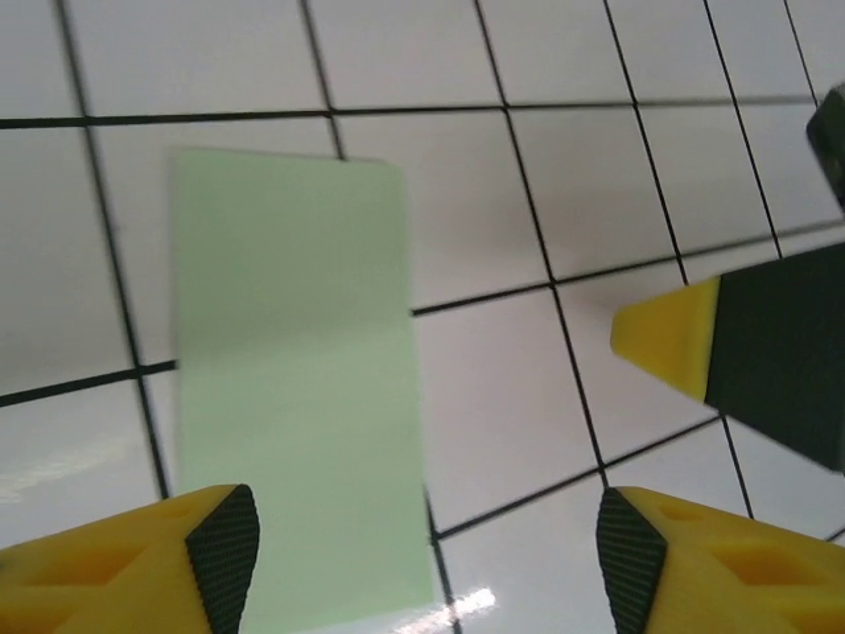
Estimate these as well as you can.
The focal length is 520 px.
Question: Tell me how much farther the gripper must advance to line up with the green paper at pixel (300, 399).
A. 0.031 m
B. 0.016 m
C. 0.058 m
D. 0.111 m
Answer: D. 0.111 m

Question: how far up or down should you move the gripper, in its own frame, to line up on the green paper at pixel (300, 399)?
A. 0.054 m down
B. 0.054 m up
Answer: A. 0.054 m down

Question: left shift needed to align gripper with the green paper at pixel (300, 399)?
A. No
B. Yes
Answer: B. Yes

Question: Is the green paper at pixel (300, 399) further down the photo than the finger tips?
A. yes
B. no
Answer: B. no

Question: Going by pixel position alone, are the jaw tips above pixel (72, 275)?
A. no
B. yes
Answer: A. no

